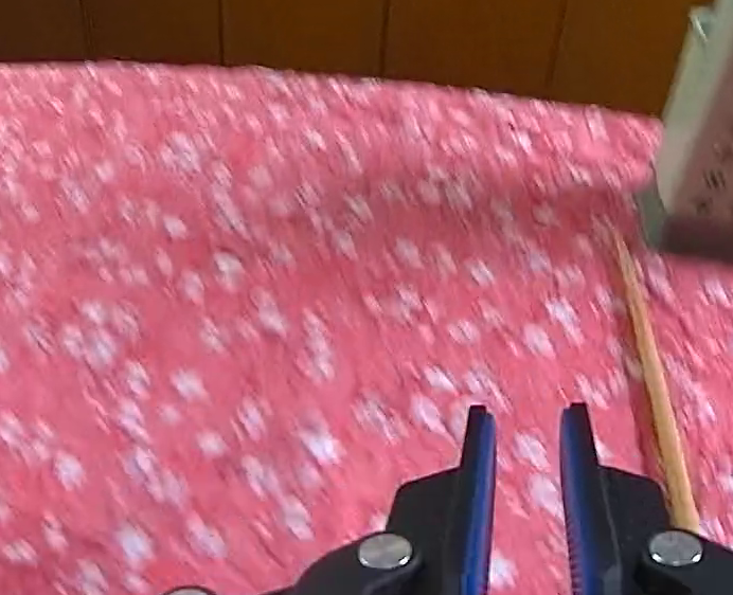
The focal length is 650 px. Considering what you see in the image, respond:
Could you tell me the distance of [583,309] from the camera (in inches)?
10.17

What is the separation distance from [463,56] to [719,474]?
1291 millimetres

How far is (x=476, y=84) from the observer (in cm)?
138.8

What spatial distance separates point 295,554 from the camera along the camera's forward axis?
18.5 centimetres

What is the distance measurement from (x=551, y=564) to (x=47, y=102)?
393 mm

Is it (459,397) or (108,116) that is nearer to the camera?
(459,397)

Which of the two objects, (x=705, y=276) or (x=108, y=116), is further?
(x=108, y=116)

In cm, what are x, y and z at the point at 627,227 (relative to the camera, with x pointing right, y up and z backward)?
(12.6, 3.4, -29.7)

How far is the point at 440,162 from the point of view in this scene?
0.332 m

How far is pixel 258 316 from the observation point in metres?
0.255

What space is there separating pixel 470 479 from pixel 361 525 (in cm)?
10.6

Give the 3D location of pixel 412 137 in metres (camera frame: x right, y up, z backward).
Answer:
(0.024, 0.087, -0.349)

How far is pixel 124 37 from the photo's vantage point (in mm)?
1395

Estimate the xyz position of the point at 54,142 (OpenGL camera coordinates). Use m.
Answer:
(-0.189, 0.086, -0.346)

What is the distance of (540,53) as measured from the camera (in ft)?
4.304

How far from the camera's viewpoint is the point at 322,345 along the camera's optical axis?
24.5cm

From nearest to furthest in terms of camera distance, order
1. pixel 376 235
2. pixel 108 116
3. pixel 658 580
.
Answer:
pixel 658 580 < pixel 376 235 < pixel 108 116

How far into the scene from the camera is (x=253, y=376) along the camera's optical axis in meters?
0.234

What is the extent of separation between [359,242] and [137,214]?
0.111m

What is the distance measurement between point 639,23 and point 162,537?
1.384 m

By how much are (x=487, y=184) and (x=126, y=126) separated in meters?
0.212

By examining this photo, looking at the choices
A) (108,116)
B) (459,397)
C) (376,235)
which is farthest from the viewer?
(108,116)

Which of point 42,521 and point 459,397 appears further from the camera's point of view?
point 459,397
